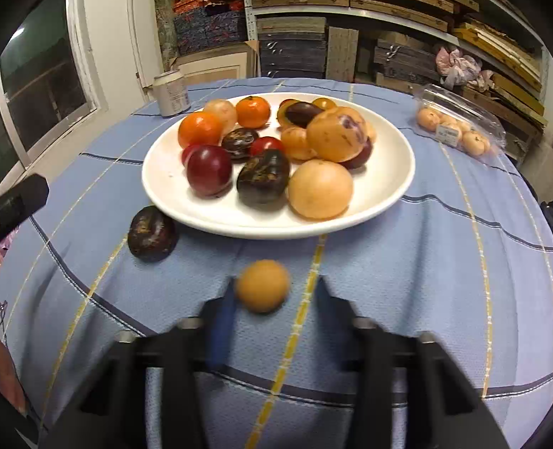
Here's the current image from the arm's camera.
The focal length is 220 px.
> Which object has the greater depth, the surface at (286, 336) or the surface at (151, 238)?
surface at (151, 238)
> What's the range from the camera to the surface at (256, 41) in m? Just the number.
0.917
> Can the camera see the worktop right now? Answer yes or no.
yes
